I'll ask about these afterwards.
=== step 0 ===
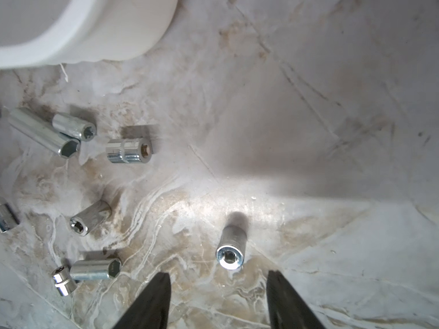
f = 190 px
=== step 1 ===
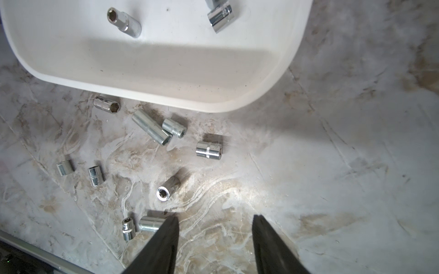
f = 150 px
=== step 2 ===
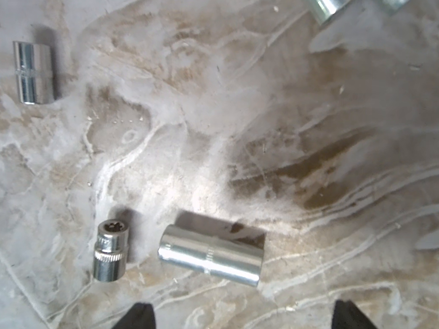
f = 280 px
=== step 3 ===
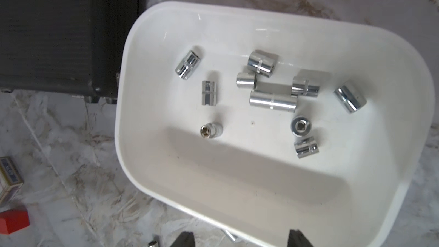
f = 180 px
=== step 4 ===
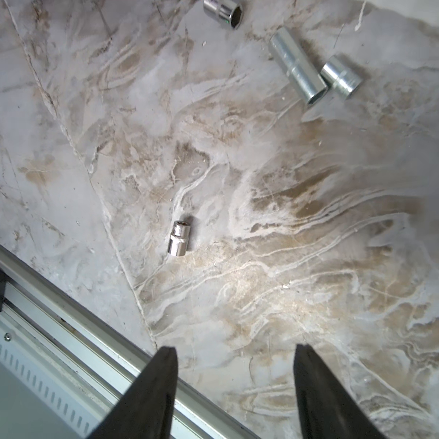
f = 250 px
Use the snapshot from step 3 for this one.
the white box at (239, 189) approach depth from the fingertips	4.0 inches
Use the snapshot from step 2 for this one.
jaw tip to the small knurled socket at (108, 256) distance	3.1 inches
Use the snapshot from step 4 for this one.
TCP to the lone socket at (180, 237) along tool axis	4.5 inches
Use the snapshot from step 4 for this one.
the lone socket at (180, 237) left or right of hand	left
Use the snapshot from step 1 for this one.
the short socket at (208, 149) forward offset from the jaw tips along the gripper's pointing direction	3.0 inches
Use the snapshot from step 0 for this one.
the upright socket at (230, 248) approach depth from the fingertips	1.2 inches
